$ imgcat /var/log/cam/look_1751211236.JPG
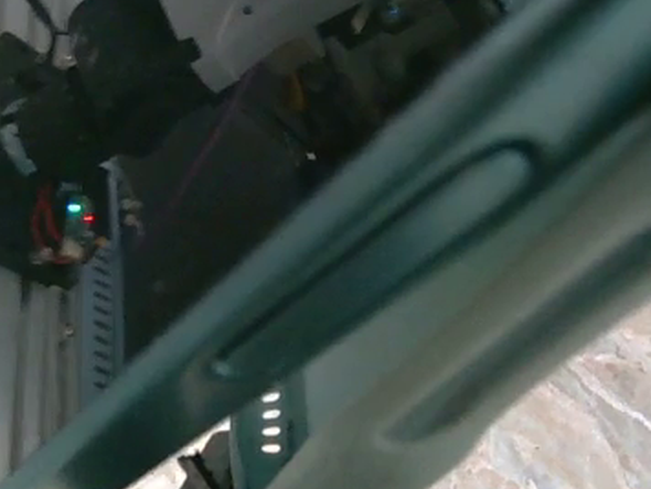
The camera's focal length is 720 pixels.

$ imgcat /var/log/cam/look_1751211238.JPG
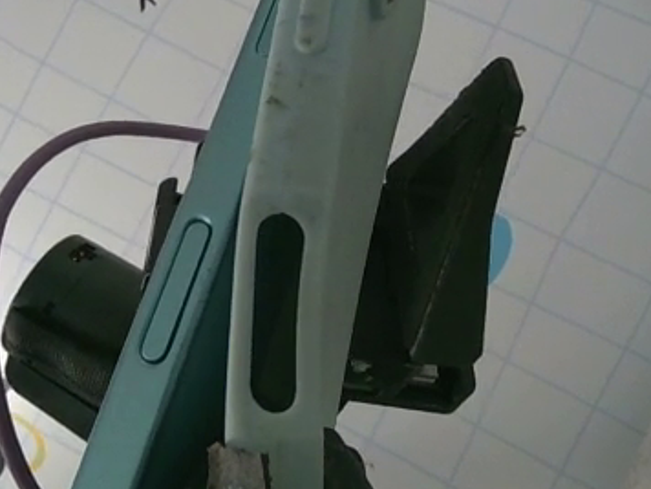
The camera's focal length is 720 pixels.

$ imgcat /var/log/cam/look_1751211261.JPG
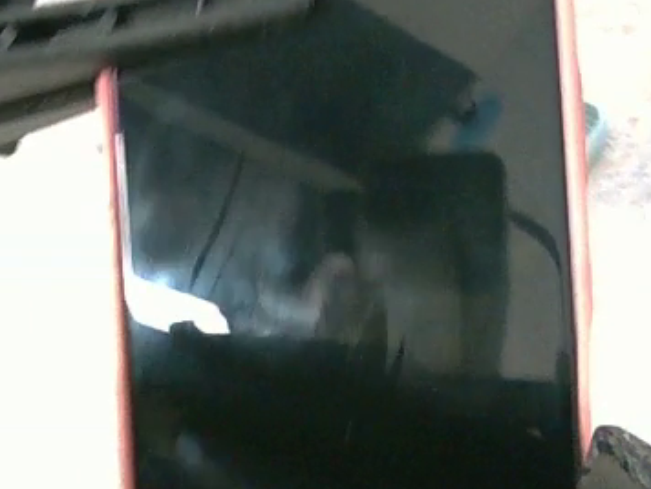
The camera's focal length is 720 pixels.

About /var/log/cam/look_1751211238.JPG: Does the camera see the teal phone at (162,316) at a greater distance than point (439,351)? No.
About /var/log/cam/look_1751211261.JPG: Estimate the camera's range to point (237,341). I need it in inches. Maybe 4.3 inches.
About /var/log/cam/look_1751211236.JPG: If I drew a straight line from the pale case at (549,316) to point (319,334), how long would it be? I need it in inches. Straight line: 0.7 inches.
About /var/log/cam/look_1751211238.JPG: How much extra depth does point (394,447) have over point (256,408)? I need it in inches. by 25.7 inches
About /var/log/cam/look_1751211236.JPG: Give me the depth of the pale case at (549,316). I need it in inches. I'd estimate 2.2 inches.
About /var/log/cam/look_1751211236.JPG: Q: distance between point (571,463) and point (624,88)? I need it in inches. Straight line: 15.5 inches.
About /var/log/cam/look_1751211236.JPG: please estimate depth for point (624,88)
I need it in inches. The depth is 1.7 inches.
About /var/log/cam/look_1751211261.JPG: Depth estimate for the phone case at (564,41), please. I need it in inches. 4.0 inches.
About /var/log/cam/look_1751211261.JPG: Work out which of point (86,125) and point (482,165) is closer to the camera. Point (482,165), I think.
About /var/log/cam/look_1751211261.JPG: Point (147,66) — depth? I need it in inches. 4.3 inches.
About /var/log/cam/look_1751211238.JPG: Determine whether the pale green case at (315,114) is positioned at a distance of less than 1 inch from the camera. No.
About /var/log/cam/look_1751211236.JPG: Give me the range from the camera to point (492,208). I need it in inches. It's about 1.9 inches away.
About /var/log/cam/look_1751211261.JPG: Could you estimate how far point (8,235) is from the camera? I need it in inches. The camera is 19.9 inches from point (8,235).
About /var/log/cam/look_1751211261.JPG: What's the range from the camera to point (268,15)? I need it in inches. I'd estimate 4.1 inches.
